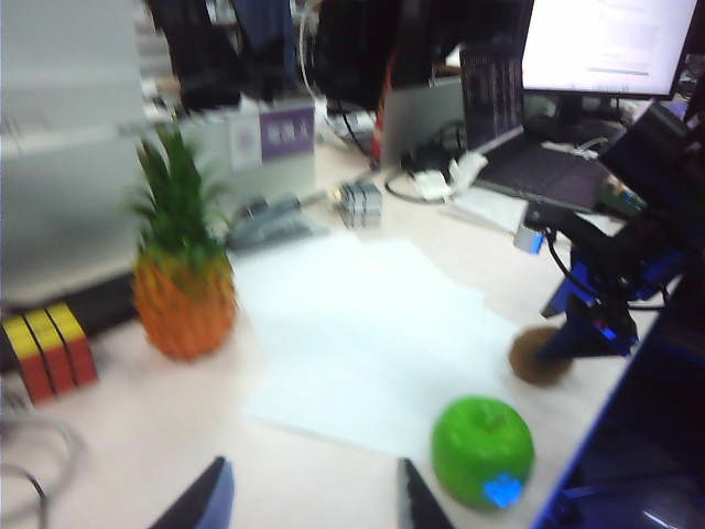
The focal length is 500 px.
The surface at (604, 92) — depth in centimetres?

141.2 cm.

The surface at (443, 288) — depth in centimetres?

68.1 cm.

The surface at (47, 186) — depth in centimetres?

60.2 cm.

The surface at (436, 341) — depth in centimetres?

57.8 cm.

